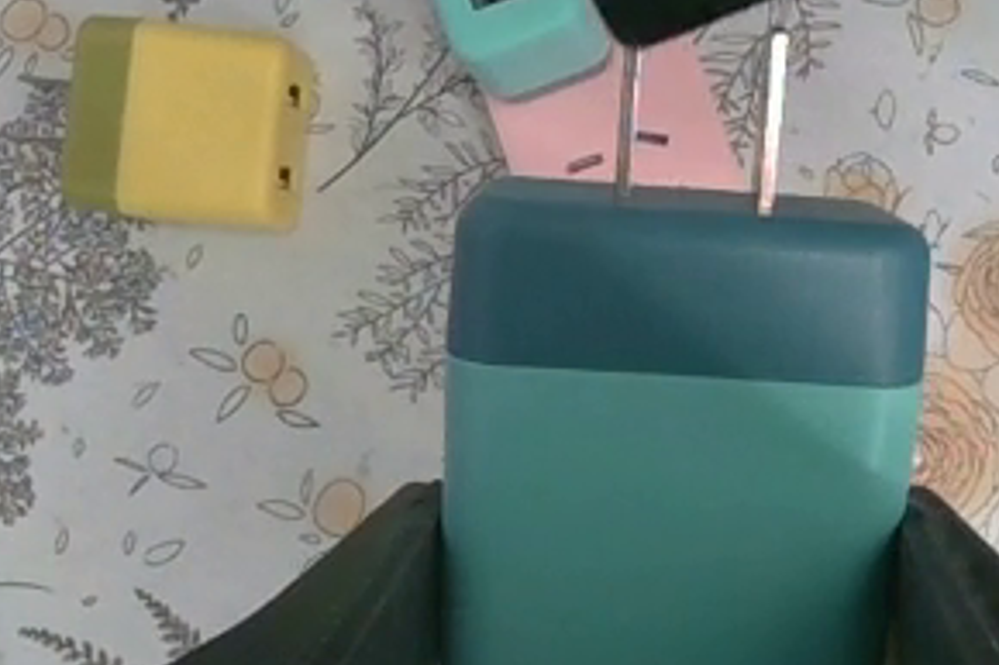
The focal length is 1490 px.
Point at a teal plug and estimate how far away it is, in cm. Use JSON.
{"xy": [687, 394], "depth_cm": 12.3}
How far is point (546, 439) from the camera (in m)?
0.12
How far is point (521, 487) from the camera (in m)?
0.12
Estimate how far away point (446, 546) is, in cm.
12.8
